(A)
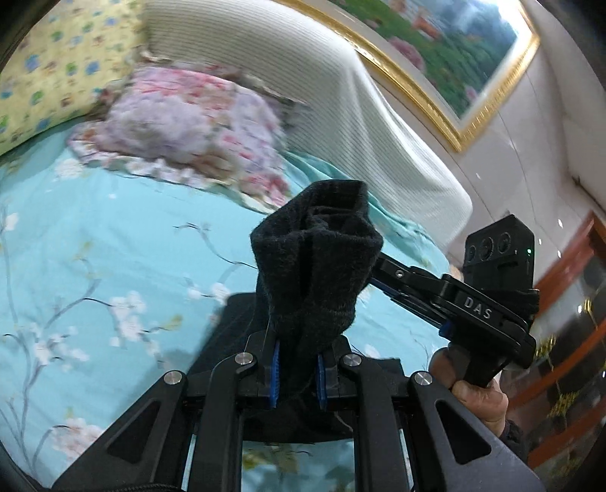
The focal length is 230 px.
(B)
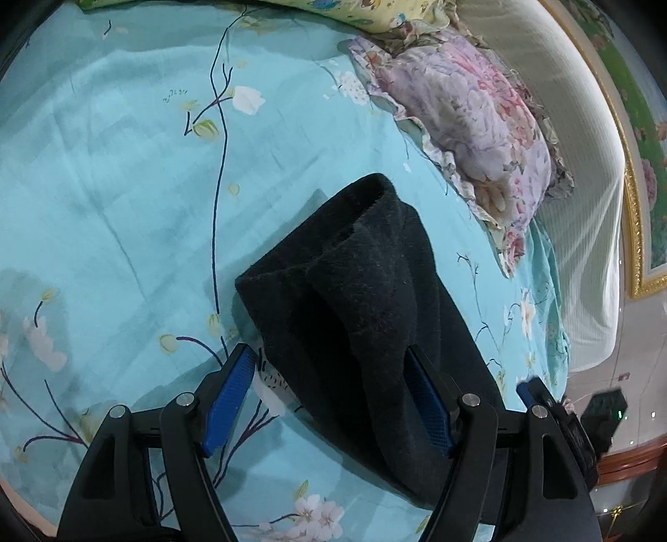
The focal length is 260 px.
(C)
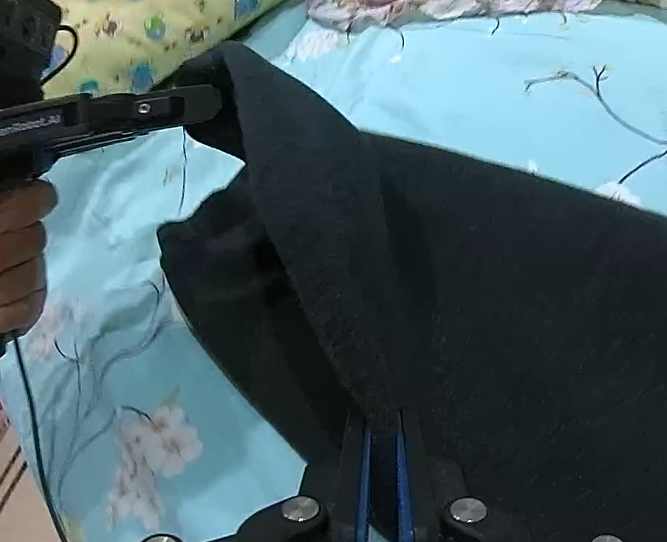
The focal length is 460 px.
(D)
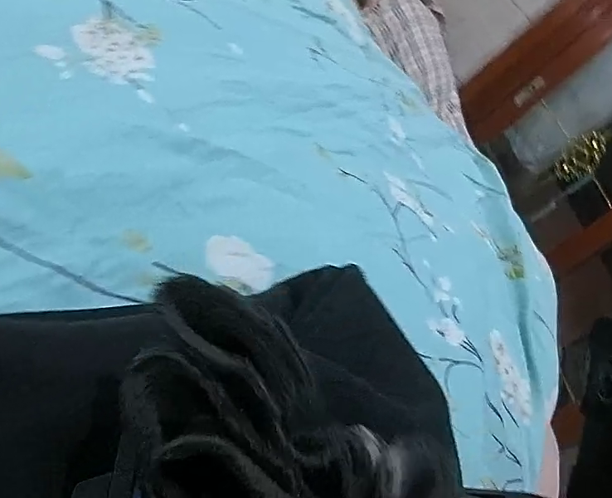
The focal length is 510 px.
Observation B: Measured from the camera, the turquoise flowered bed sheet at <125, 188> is 0.089m away.
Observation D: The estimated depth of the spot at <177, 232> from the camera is 0.207m.
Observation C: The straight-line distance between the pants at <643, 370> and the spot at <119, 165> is 0.443m.
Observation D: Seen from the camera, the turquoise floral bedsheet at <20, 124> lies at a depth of 0.174m.
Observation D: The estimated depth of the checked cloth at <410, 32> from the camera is 1.506m.
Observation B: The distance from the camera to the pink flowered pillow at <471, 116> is 0.260m.
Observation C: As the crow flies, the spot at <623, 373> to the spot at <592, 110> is 0.169m.
